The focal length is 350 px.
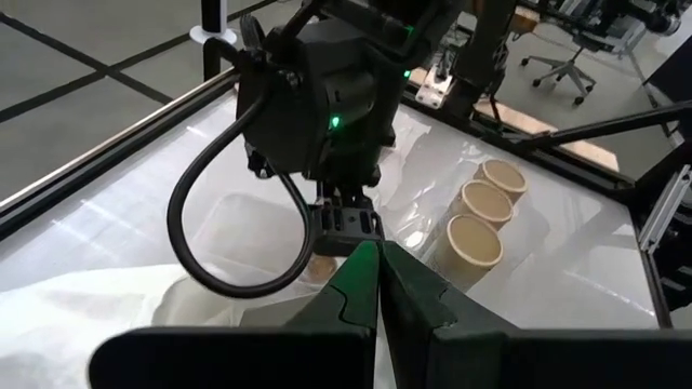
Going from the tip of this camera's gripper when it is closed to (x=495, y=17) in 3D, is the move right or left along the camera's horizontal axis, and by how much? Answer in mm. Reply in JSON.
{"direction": "right", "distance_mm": 201}

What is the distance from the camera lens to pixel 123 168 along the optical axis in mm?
435

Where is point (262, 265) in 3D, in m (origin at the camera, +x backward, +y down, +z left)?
(-0.392, 0.076, 0.097)

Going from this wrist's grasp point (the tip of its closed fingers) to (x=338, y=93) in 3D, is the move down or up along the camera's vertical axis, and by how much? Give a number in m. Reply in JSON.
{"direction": "up", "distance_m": 0.077}

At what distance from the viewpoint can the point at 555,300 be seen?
460 millimetres

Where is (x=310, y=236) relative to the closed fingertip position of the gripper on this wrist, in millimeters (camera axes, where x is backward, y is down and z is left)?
(-141, 8, 37)

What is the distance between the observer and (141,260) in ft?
1.191

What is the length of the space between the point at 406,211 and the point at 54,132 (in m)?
1.742

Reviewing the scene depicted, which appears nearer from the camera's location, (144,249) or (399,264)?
(399,264)

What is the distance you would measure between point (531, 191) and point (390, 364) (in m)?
0.420

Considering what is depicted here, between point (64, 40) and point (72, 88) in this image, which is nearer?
point (72, 88)

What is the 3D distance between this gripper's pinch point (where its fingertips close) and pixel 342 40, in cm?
13.7

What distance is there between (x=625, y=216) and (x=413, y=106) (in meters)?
0.440

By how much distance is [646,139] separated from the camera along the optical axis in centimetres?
278.3

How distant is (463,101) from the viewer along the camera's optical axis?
0.659m

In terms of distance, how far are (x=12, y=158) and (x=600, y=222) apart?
1960 millimetres

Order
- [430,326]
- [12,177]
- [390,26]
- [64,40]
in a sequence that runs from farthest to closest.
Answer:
[64,40] → [12,177] → [390,26] → [430,326]

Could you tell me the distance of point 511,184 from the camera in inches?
16.08

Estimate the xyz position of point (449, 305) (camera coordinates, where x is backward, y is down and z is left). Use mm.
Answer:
(-65, 20, -19)

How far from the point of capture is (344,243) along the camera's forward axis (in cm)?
25.4

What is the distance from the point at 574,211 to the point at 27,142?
195.7 centimetres

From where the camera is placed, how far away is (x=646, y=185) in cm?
63.0

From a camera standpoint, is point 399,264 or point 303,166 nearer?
point 399,264

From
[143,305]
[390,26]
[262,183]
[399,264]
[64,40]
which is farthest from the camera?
[64,40]

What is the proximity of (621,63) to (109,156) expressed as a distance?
5.517m

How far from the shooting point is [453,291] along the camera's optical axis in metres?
0.072

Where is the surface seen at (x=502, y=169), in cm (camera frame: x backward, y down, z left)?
(-42.3, -3.4, -18.6)
